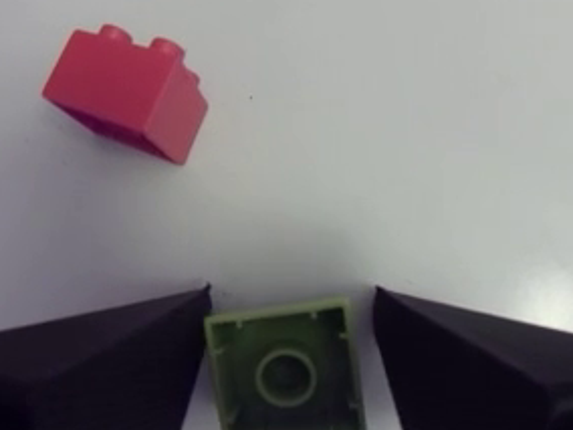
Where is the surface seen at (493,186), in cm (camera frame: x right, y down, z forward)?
(5.7, -0.7, 11.8)

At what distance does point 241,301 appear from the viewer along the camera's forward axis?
119mm

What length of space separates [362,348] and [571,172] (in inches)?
3.15

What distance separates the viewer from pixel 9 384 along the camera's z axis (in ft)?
0.153

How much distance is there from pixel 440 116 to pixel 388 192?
0.089ft

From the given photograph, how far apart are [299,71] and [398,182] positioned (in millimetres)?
42

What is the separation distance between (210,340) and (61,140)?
7.5cm

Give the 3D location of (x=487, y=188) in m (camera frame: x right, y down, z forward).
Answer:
(0.055, -0.007, 0.118)

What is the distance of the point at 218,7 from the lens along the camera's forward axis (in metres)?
0.130

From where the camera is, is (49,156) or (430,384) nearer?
(430,384)

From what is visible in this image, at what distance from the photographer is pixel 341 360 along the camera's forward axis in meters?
0.114

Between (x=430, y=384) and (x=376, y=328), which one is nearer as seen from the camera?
(x=430, y=384)

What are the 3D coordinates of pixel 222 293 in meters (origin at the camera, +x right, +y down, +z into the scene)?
(-0.017, 0.021, 0.119)

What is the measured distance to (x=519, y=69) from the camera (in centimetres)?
12.2

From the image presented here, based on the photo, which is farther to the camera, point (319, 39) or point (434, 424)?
point (319, 39)

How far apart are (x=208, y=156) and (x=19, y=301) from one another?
7.4 centimetres

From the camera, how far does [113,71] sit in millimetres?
95

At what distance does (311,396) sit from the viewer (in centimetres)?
11.4

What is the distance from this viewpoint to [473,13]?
125 mm

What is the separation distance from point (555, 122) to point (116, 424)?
0.137 m

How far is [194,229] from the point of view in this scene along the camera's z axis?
12.2cm
